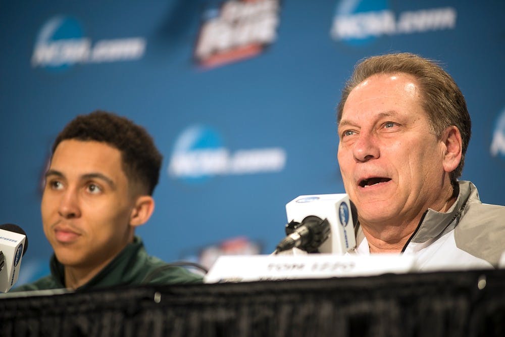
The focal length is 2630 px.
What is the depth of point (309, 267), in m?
3.00
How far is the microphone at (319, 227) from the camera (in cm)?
318.7
